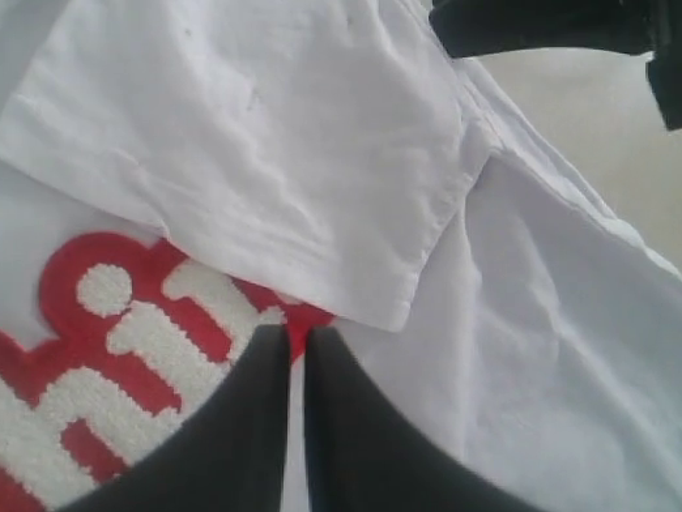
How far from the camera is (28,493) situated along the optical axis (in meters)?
0.18

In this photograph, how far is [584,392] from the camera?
30.8 centimetres

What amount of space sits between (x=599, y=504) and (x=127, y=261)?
9.20 inches

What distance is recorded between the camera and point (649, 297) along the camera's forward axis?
33.4 cm

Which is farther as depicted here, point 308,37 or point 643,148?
point 643,148

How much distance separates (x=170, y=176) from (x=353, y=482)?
0.559ft

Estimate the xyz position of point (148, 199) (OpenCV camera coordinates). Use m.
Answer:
(-0.065, -0.019, 0.214)

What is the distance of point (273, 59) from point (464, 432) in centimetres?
16.6

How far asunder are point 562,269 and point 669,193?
0.392 feet

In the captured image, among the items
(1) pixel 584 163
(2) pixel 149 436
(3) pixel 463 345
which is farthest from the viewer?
(1) pixel 584 163

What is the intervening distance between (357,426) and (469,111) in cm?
22.6

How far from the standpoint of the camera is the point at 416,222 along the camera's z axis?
10.21 inches

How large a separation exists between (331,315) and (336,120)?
0.08 metres

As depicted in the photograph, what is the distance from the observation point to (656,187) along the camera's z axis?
375 millimetres

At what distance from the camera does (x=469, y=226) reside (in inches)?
11.16

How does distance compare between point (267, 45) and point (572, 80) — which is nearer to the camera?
point (267, 45)

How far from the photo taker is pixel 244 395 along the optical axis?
0.287ft

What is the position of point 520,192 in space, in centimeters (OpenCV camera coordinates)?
(8.1, -2.9, 29.4)

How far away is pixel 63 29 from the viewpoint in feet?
0.67

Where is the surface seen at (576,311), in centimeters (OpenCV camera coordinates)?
(11.1, 2.6, 31.1)

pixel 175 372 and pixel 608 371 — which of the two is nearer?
pixel 175 372

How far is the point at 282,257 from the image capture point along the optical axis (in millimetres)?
235

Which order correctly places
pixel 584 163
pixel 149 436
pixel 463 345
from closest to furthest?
pixel 149 436 → pixel 463 345 → pixel 584 163
